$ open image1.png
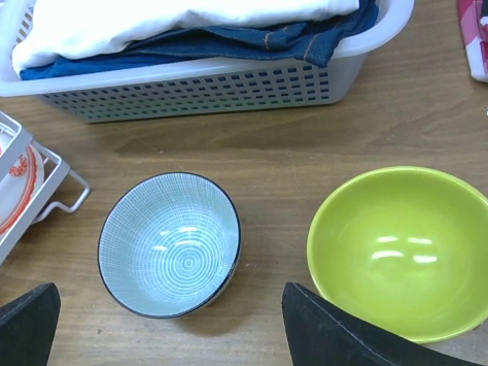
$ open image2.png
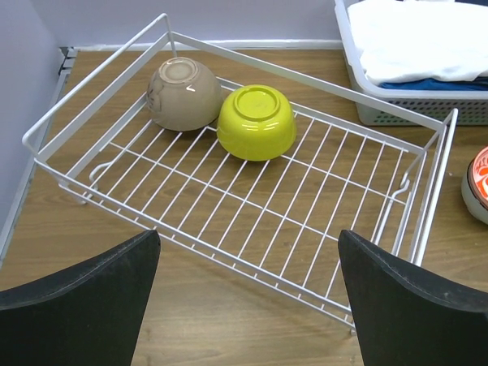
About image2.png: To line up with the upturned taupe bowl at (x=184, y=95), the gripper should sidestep left.
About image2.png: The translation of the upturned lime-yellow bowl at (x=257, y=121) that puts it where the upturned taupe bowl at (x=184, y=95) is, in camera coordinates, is 97mm to the left, 41mm up and 22mm forward.
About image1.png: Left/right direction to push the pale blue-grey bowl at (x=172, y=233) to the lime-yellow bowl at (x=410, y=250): right.
